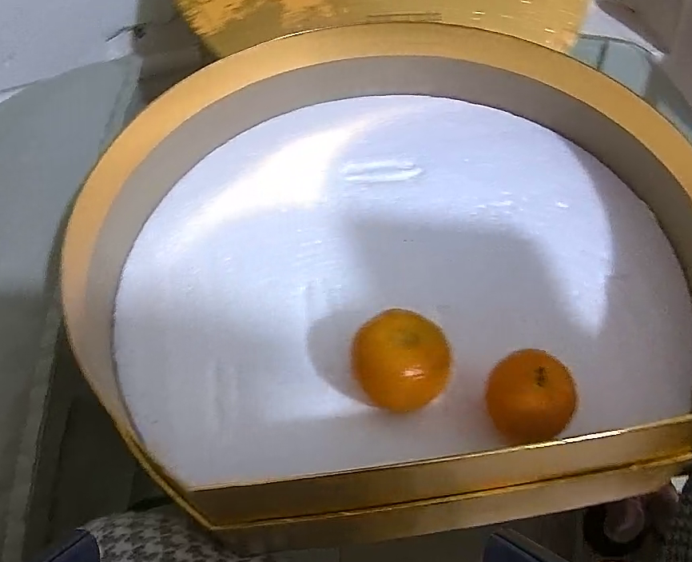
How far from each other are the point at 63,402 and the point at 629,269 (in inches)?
13.60

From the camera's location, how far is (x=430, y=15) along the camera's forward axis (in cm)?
43.0

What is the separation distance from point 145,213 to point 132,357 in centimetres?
10.2

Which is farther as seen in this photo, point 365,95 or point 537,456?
point 365,95

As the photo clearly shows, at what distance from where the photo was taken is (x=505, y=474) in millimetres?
210

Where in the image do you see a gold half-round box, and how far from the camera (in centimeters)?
(87, 279), 29.0 centimeters

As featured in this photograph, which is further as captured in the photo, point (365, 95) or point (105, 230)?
point (365, 95)

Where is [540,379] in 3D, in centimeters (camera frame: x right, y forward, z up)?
(8.4, 24.2, -4.0)

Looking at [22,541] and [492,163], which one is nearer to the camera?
[22,541]

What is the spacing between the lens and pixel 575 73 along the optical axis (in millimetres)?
362

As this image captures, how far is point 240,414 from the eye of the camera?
0.278 m

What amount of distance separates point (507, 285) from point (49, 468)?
0.915 ft

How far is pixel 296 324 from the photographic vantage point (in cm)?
30.9

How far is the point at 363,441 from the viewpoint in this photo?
0.265 m

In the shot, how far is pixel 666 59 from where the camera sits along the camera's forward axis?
0.566 metres

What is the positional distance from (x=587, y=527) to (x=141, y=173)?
1.771ft

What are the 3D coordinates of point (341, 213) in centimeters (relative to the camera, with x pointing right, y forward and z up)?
(-0.2, 35.7, 4.1)

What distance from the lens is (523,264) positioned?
12.90 inches
